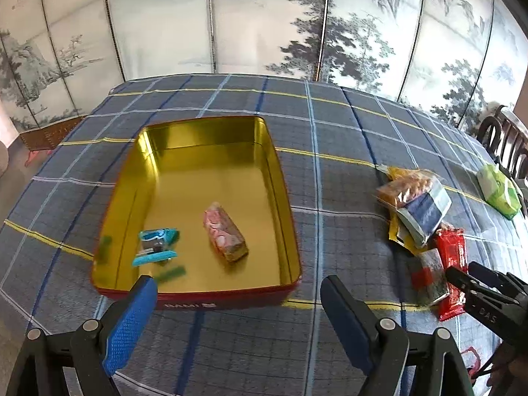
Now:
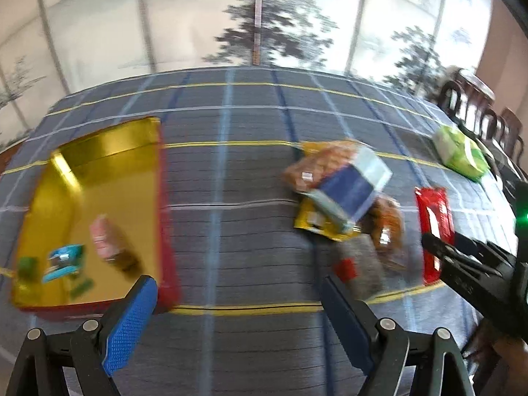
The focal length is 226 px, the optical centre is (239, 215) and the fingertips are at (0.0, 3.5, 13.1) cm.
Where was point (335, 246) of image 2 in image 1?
[414, 257]
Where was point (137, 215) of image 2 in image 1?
[240, 208]
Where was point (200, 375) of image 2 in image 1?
[306, 365]
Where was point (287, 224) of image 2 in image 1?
[377, 235]
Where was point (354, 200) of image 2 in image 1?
[429, 222]
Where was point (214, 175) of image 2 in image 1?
[312, 183]
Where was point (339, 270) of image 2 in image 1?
[419, 277]
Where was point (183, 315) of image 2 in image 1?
[292, 309]
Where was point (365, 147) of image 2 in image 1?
[435, 178]
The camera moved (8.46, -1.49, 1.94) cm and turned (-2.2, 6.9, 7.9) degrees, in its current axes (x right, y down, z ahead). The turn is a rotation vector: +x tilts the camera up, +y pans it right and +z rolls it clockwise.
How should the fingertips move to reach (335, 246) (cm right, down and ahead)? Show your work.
In image 1: (414, 257)
Lens distortion: too large to triangulate
Depth by eye ≈ 18.6 cm
Right of the camera ≈ 8.5 cm
Down from the camera ≈ 2.7 cm
Offset = (right, down, depth) − fingertips = (8.5, 2.7, 18.6) − (0.0, 3.5, 13.1) = (8.5, -0.8, 5.5) cm
Is that point where the fingertips would close? no
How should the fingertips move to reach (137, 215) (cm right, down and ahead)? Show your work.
In image 1: (240, 208)
Lens distortion: too large to triangulate
Depth by eye ≈ 23.4 cm
Right of the camera ≈ -11.3 cm
Down from the camera ≈ -0.1 cm
Offset = (right, down, depth) − fingertips = (-11.3, -0.1, 23.4) − (0.0, 3.5, 13.1) = (-11.3, -3.6, 10.3) cm
Is that point where the fingertips would close? no
